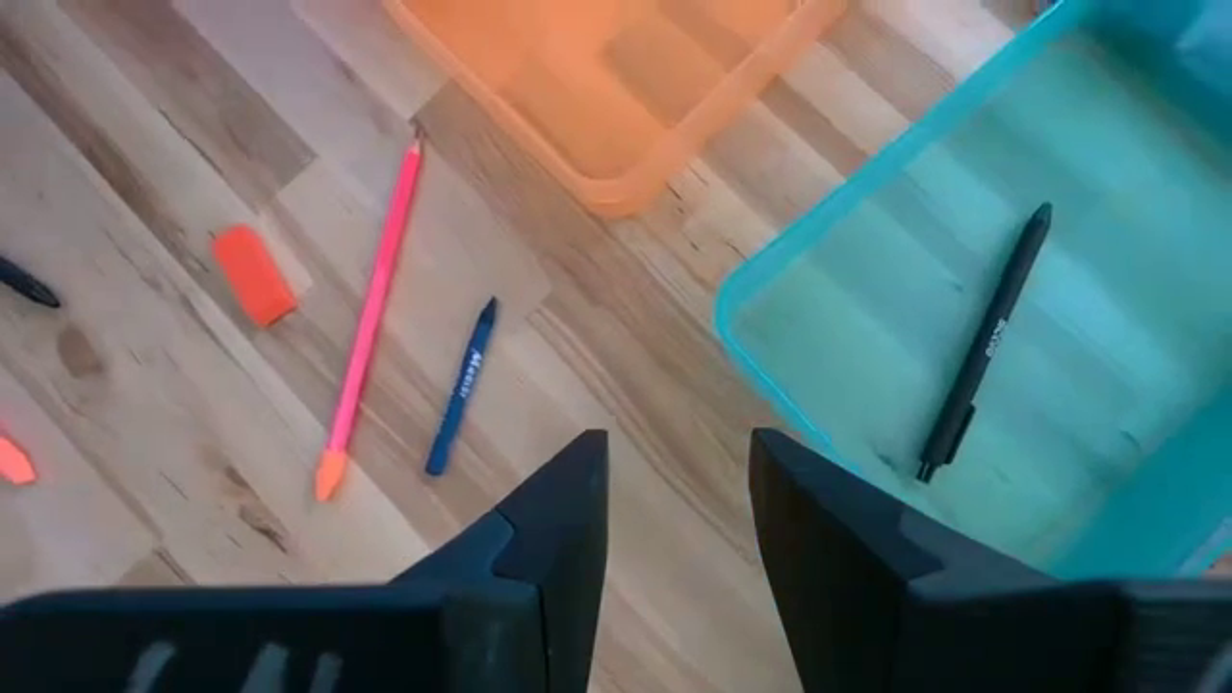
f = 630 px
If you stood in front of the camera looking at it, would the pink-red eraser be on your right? Yes
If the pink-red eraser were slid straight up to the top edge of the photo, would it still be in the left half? Yes
